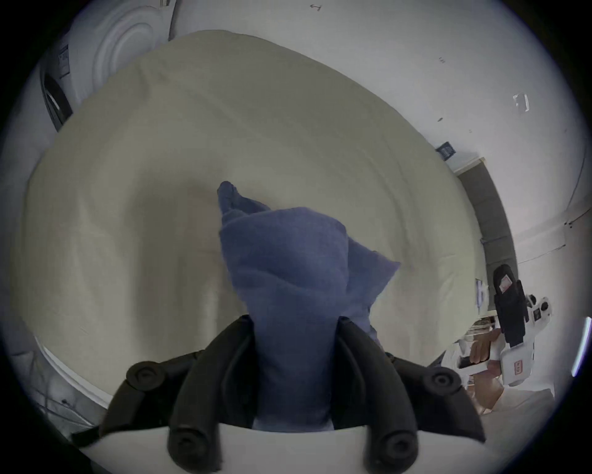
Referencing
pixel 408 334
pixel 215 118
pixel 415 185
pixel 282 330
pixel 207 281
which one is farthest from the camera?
pixel 415 185

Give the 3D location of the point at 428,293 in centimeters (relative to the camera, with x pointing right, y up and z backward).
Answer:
(30.3, -12.9, -31.5)

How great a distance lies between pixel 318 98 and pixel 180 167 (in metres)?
0.375

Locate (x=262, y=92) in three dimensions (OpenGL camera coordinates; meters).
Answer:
(-0.069, 0.293, -0.270)

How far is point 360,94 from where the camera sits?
52.7 cm

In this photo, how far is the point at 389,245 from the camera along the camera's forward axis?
287 mm

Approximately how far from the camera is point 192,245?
6.36 inches

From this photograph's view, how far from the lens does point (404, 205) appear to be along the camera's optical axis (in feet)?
1.145

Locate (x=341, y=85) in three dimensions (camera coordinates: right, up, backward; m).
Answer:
(0.169, 0.566, -0.475)

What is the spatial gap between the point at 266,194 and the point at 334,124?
256mm

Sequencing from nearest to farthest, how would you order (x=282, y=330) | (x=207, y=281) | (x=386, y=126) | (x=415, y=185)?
(x=282, y=330) < (x=207, y=281) < (x=415, y=185) < (x=386, y=126)

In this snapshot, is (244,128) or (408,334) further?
(408,334)

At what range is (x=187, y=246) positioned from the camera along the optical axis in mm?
159

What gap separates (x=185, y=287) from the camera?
0.145 m

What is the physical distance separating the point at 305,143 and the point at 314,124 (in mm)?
75

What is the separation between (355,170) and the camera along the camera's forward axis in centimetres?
30.2

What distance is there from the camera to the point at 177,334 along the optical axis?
0.126 m

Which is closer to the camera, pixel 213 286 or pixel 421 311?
pixel 213 286

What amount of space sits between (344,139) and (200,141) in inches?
10.93

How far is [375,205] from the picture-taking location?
29.8 centimetres

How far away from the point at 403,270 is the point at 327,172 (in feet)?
0.749

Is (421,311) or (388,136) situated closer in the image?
(421,311)

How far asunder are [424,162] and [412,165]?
214 mm
